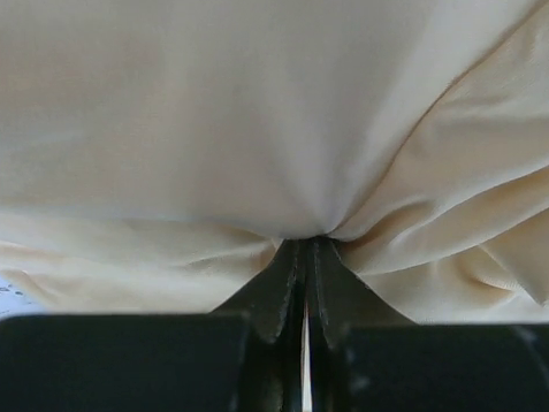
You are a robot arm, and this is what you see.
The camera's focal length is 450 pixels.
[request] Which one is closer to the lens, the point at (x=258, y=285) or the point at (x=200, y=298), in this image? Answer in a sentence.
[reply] Between the point at (x=258, y=285) and the point at (x=200, y=298), the one closer to the camera is the point at (x=258, y=285).
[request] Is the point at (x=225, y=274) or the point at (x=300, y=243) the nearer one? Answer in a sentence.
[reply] In the comparison between the point at (x=225, y=274) and the point at (x=300, y=243), the closer to the camera is the point at (x=300, y=243).
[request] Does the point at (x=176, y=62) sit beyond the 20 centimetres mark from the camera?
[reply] nope
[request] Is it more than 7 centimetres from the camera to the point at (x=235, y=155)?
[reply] yep
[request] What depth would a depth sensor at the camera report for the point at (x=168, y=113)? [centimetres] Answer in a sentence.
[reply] Seen from the camera, the point at (x=168, y=113) lies at a depth of 11.0 centimetres.
